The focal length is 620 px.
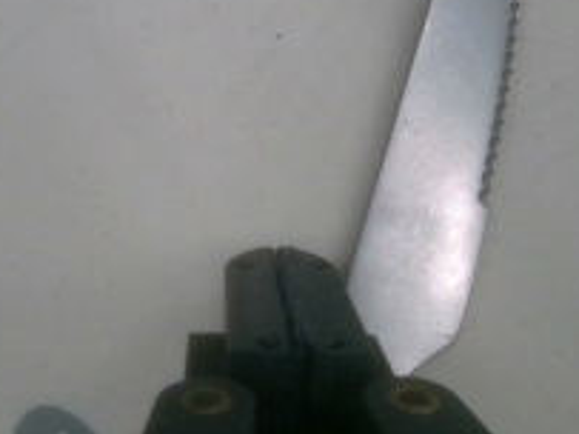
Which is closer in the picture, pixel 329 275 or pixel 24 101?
pixel 329 275

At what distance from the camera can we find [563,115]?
12.0 cm

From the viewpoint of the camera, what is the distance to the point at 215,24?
12.1cm

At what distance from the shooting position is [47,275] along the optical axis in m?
0.112

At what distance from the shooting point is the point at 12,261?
0.112m

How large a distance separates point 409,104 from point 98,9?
6.3cm

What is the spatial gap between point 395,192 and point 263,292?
0.041m

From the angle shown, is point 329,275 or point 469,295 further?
point 469,295

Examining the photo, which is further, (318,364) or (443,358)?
(443,358)

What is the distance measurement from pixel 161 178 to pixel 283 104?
0.088 feet

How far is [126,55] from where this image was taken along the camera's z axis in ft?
0.392

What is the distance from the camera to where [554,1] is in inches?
4.85

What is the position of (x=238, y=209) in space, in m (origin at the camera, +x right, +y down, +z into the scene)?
(-0.010, -0.001, 0.115)

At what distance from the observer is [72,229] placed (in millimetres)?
114

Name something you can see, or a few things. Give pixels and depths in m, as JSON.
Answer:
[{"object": "table knife", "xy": [440, 181], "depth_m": 0.117}]

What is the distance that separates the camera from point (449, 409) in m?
0.070

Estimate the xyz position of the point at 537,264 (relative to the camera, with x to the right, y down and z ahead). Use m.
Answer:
(0.043, 0.009, 0.115)
